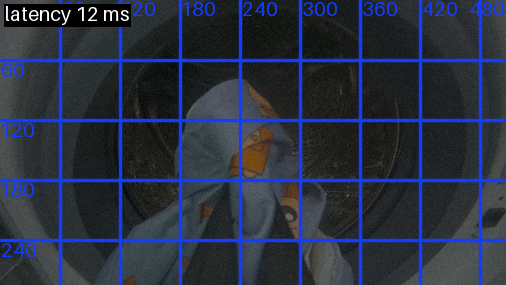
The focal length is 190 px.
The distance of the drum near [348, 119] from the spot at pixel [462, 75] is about 325 millimetres.
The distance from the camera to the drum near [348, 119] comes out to 418 millimetres.
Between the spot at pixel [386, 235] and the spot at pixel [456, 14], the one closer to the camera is the spot at pixel [456, 14].
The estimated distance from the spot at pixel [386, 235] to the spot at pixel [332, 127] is 287 millimetres.
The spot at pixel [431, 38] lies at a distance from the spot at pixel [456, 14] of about 14 millimetres.
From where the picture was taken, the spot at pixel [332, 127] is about 457 millimetres away.
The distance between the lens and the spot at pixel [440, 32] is 96 millimetres.
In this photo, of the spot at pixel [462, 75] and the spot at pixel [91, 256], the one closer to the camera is the spot at pixel [462, 75].
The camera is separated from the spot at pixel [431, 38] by 99 millimetres.
